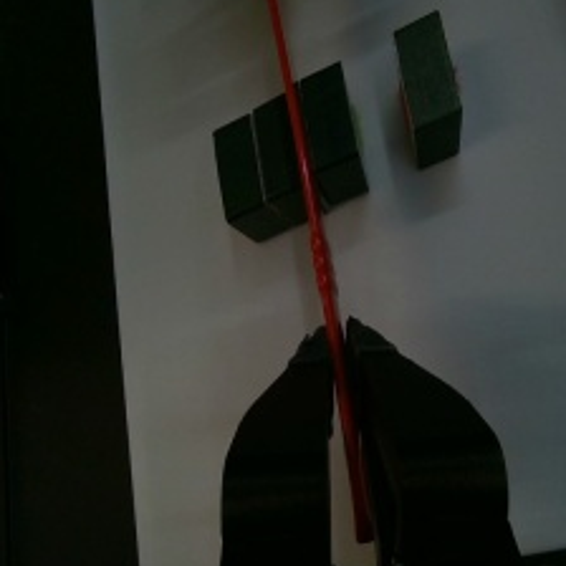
Estimate the loose block at (428, 89)'s real width, not how big it looks in the image. [centimeters]
approximately 2.2 cm

